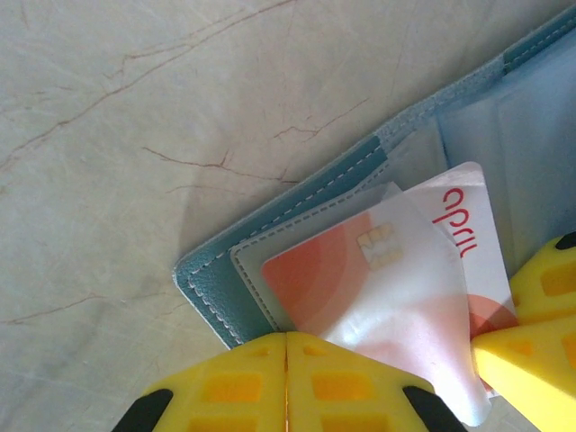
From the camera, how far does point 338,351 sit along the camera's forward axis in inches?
3.03

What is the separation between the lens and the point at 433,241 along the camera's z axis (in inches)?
3.56

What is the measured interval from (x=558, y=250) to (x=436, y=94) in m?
0.06

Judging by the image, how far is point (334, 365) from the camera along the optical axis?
71 mm

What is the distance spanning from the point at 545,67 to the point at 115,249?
0.405 ft

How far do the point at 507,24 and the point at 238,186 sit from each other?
9.1 cm

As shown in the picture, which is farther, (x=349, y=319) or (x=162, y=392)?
(x=349, y=319)

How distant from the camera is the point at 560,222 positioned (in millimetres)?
116

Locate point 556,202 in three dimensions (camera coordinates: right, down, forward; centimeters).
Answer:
(8.8, -0.5, 11.3)

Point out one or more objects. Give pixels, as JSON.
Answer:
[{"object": "clear sleeve", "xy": [270, 270]}]

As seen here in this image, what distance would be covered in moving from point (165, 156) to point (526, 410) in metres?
0.11

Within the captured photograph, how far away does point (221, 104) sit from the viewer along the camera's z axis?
0.247 feet

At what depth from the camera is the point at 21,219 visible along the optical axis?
2.59 inches

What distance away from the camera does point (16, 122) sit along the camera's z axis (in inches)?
2.45

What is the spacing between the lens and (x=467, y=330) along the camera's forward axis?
0.326 ft

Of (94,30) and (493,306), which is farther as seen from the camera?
(493,306)

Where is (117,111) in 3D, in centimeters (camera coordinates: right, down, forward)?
(-3.2, -2.1, 6.8)
